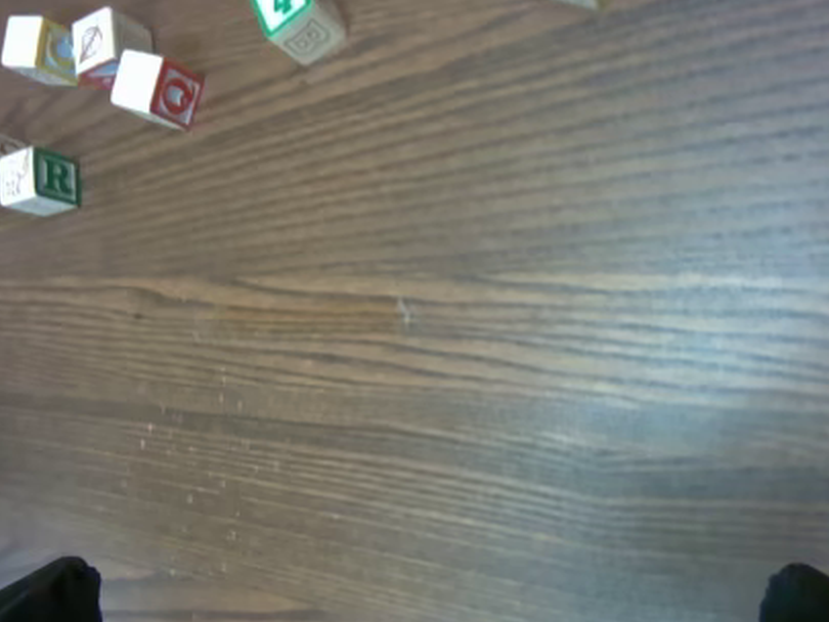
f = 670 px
If a tool sits on the right side of the whitish cube @ 316,35 in the camera's view and pushes it sideways, will the whitish cube @ 316,35 move away from the gripper?
=> yes
Is it wrong to say that the letter cube @ 37,174 sits left of the whitish cube @ 316,35 from the camera's point of view?
=> no
